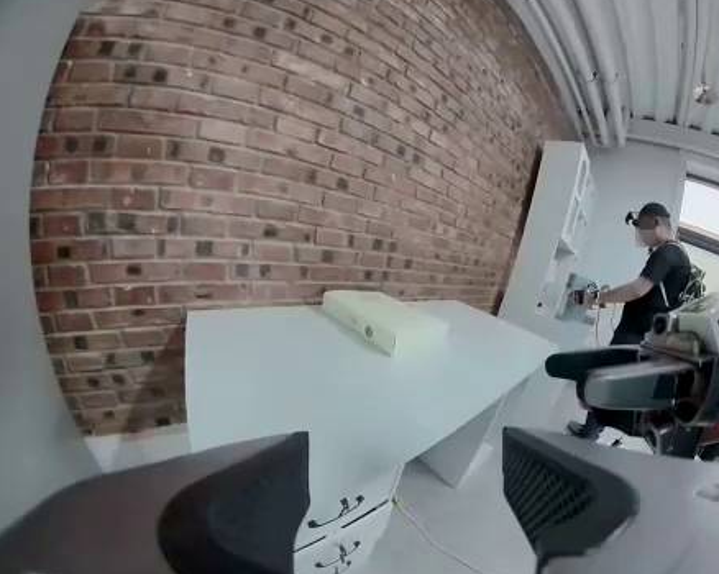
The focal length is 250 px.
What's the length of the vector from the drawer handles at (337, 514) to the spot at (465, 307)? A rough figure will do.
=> 1075 mm
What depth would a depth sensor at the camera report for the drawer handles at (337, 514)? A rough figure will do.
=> 350 mm
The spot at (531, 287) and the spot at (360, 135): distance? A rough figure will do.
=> 1388 mm
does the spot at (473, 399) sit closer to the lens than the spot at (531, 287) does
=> yes
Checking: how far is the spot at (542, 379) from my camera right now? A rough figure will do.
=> 1311 mm
